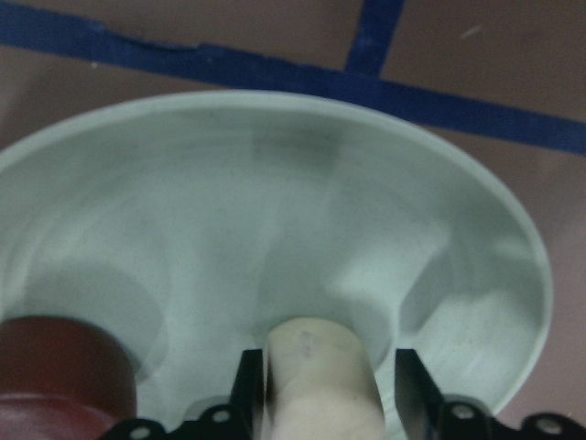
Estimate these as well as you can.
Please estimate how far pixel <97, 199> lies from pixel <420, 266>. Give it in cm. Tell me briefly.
The distance is about 10.4 centimetres.
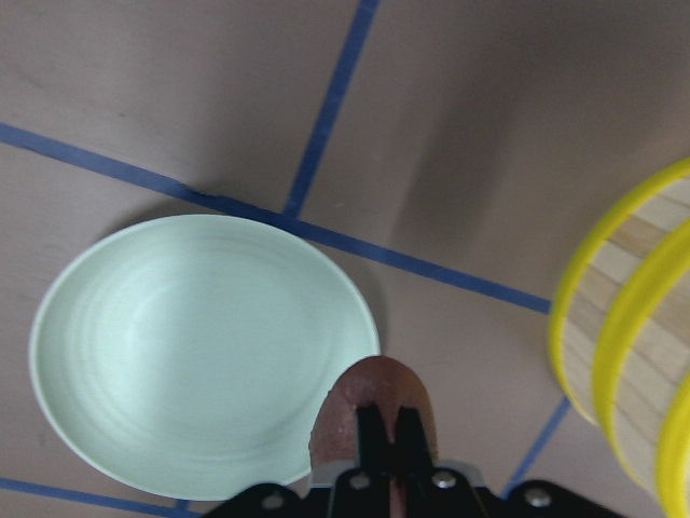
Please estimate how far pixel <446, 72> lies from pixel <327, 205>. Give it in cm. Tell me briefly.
The distance is about 9.8 centimetres.
